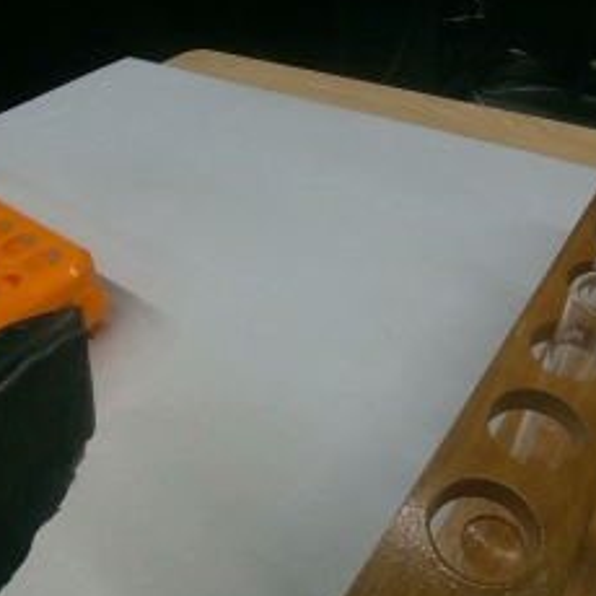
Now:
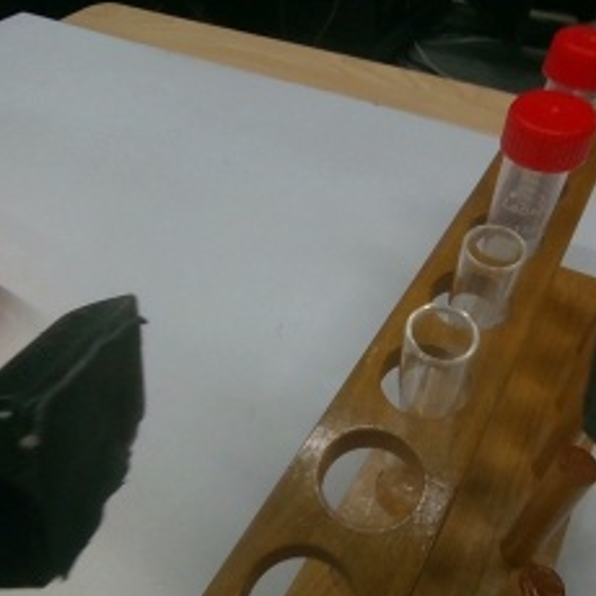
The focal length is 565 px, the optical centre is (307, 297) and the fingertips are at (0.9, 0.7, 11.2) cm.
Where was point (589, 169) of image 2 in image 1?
out of view
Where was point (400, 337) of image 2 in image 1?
[555, 307]
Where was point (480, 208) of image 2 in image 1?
out of view
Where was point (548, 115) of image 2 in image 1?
out of view
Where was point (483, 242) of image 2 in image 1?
out of view
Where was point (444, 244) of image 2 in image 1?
[572, 243]
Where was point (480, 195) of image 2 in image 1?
out of view
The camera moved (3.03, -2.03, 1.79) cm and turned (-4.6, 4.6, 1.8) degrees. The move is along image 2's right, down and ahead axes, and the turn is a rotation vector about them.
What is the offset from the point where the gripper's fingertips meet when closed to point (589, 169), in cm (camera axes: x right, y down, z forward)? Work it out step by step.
Match in image 1: out of view, so can't triangulate
Estimated depth ≈ 19.4 cm
Right of the camera = (x - centre x) · depth / focal length = (589 - 307) · 19.4 / 565 = 9.7 cm
Down from the camera = (y - centre y) · depth / focal length = (169 - 297) · 19.4 / 565 = -4.4 cm
Offset = (right, down, depth) - fingertips = (9.7, -4.4, 19.4) - (0.9, 0.7, 11.2) = (8.8, -5.1, 8.2) cm
Between the fingers? no
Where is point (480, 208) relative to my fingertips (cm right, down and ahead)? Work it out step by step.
Match in image 1: out of view, so can't triangulate
Estimated depth ≈ 18.2 cm
Right of the camera = (x - centre x) · depth / focal length = (480 - 307) · 18.2 / 565 = 5.6 cm
Down from the camera = (y - centre y) · depth / focal length = (208 - 297) · 18.2 / 565 = -2.9 cm
Offset = (right, down, depth) - fingertips = (5.6, -2.9, 18.2) - (0.9, 0.7, 11.2) = (4.7, -3.6, 7.0) cm
Between the fingers? no
